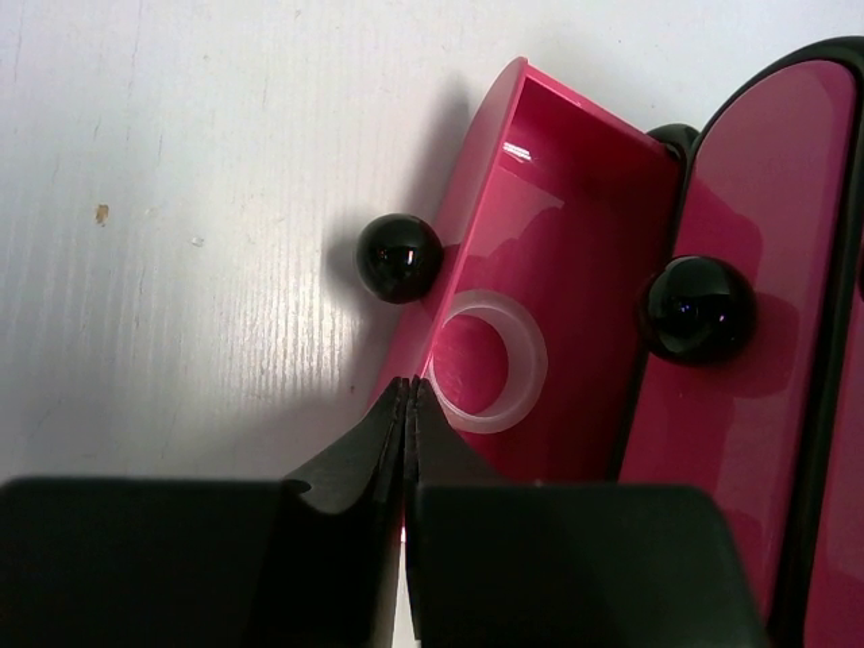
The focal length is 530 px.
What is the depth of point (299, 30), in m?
0.20
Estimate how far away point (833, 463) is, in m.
0.11
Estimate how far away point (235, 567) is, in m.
0.03
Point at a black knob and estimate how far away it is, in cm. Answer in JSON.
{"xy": [697, 307], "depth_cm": 13.7}
